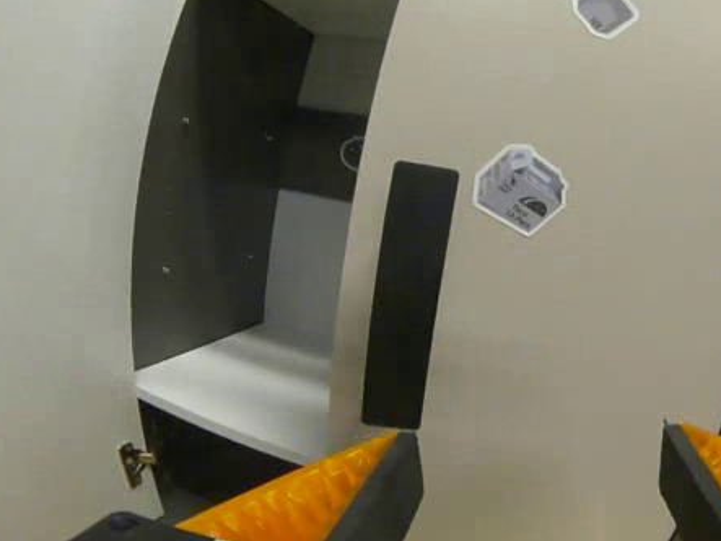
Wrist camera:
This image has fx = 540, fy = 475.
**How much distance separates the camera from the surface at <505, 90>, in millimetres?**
Approx. 253 mm.

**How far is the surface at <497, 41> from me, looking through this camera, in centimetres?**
Approx. 25.0 cm.

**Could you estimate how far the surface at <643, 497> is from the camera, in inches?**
Approx. 10.9 in.

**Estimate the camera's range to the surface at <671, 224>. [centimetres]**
Approx. 24.2 cm.

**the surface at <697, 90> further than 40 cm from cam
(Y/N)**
N.

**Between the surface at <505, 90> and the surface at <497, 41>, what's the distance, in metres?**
Approx. 0.033 m.

